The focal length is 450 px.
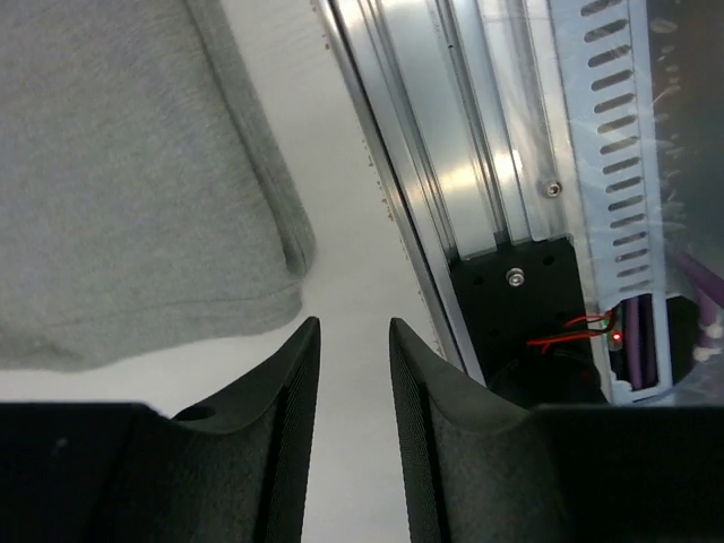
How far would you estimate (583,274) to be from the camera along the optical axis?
25.5 cm

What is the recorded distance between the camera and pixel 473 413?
7.3cm

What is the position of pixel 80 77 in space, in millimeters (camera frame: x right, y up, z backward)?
(-138, 96, -215)

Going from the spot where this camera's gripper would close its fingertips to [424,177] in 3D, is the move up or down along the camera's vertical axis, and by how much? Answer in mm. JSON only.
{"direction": "up", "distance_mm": 69}

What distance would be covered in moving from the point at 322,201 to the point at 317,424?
179 millimetres

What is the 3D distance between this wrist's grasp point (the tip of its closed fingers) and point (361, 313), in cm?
13.3

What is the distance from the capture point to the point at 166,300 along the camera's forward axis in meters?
0.279

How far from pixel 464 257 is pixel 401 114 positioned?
8.9 centimetres

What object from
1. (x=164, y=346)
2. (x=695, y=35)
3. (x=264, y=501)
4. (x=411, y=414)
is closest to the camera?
(x=264, y=501)

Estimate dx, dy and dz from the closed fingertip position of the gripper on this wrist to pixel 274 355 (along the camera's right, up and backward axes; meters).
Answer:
(-0.018, -0.001, 0.043)

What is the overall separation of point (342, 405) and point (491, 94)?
0.227 metres

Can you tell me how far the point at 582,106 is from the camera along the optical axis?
210mm

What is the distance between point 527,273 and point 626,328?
7.9 centimetres

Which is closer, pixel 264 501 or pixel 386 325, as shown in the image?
pixel 264 501

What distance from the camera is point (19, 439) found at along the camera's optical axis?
3.2cm

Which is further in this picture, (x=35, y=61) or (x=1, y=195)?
(x=1, y=195)

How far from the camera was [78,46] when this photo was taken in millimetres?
209

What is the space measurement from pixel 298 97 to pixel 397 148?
55mm

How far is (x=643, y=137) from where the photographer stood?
0.215m

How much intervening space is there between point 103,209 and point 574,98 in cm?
25.4

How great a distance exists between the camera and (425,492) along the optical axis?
0.073 m

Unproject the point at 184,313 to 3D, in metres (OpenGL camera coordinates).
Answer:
(-0.114, -0.026, -0.284)

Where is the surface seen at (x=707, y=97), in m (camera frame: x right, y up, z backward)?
(0.160, 0.082, -0.205)

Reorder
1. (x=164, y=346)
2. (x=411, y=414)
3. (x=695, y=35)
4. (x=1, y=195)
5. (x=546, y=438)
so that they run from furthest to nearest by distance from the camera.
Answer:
(x=164, y=346), (x=1, y=195), (x=695, y=35), (x=411, y=414), (x=546, y=438)

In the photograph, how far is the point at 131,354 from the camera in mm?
306

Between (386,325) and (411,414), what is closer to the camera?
(411,414)

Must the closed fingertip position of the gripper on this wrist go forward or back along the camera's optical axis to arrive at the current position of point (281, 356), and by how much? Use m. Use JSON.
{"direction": "back", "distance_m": 0.042}
